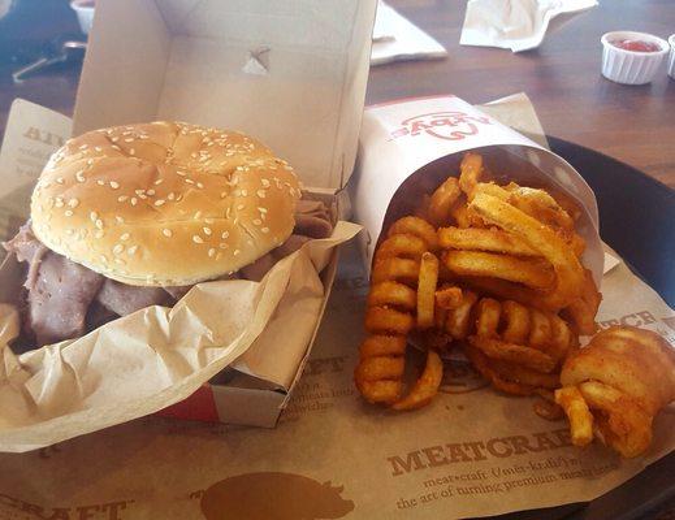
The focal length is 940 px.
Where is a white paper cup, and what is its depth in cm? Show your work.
Position in the image: (631, 59)
Opposite edges: (602, 59), (665, 56)
Size in pixels = sqrt((665 - 602)**2 + (59 - 56)**2) = 63 px
Physical size ~ 5.0 cm
Distance = focal length * physical size / size in pixels = 940 * 5.0 / 63 = 74.6 cm
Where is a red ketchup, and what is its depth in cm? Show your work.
Position in the image: (636, 46)
Opposite edges: (610, 42), (660, 48)
Size in pixels = sqrt((660 - 610)**2 + (48 - 42)**2) = 50 px
Physical size ~ 4.0 cm
Distance = focal length * physical size / size in pixels = 940 * 4.0 / 50 = 75.2 cm
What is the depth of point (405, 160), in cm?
55.3
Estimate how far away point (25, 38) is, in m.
0.795
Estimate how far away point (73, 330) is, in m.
0.485
